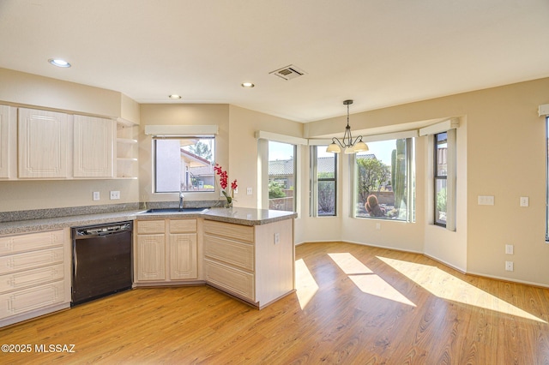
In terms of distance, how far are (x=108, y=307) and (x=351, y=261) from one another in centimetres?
334

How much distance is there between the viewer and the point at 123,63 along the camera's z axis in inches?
100

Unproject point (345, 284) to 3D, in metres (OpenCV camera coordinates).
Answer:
(0.91, 1.31, 3.24)

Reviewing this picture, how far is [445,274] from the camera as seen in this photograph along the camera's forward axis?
3553 mm

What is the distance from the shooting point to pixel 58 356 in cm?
196

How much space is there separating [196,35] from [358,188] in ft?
13.6

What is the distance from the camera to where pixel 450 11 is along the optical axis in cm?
180

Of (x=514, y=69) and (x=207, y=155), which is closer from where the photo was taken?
(x=514, y=69)

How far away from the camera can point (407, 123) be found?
4082mm

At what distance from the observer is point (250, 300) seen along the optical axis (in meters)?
2.68

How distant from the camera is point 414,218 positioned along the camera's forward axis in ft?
15.0

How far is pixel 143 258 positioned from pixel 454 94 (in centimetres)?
473

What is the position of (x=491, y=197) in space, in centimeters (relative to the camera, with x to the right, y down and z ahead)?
(286, 20, 334)

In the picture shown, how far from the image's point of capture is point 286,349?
203 cm

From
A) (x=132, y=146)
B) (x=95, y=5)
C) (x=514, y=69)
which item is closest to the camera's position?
(x=95, y=5)

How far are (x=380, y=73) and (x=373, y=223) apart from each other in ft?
10.0

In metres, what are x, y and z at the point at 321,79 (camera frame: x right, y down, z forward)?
(0.56, -1.23, 3.02)

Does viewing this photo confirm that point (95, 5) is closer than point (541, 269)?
Yes

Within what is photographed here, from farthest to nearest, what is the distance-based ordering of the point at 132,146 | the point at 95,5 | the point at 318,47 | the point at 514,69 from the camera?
1. the point at 132,146
2. the point at 514,69
3. the point at 318,47
4. the point at 95,5

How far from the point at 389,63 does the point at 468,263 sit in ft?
9.70

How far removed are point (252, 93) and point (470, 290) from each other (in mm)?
3686
